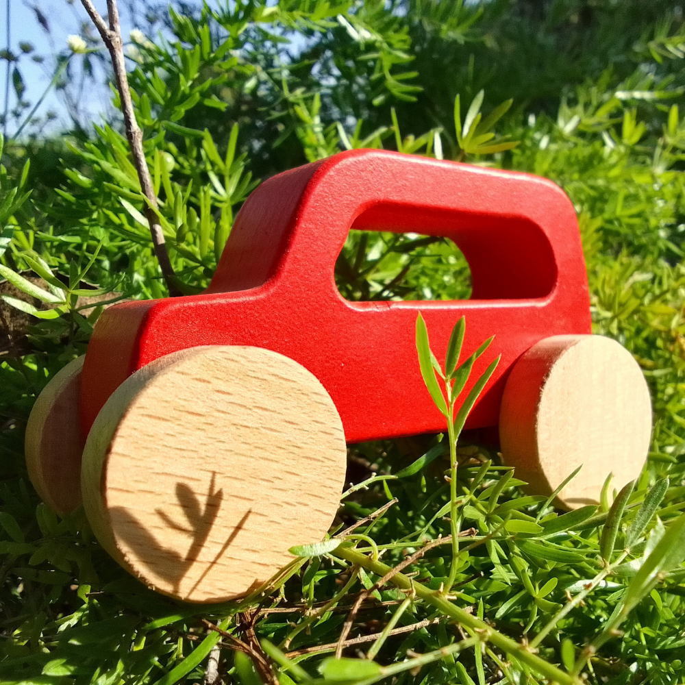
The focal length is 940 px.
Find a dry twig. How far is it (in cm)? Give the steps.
Position in the image: (365, 638)
Endpoints: (285, 655), (446, 617)
Size in pixels = sqrt((446 - 285)**2 + (655 - 617)**2) = 165 px
Physical size ~ 3.3 cm
Depth = focal length * physical size / size in pixels = 940 * 3.3 / 165 = 18.8 cm
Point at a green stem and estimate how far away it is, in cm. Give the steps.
Position in the image: (451, 503)
Endpoints: (449, 590), (451, 413)
Size in pixels = sqrt((451 - 449)**2 + (590 - 413)**2) = 177 px
Physical size ~ 3.4 cm
Depth = focal length * physical size / size in pixels = 940 * 3.4 / 177 = 18.1 cm
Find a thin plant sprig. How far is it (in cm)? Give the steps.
Position in the image: (451, 407)
Endpoints: (449, 590), (459, 318)
Size in pixels = sqrt((459 - 449)**2 + (590 - 318)**2) = 272 px
Physical size ~ 5.4 cm
Depth = focal length * physical size / size in pixels = 940 * 5.4 / 272 = 18.7 cm
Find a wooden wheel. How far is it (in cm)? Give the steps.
Position in the image: (213, 470)
Endpoints: (102, 544), (326, 394)
Size in pixels = sqrt((326 - 102)**2 + (544 - 394)**2) = 270 px
Physical size ~ 5.4 cm
Depth = focal length * physical size / size in pixels = 940 * 5.4 / 270 = 18.8 cm
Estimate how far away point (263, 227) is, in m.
0.225
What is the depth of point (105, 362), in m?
0.207
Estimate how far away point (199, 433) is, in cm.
18.7
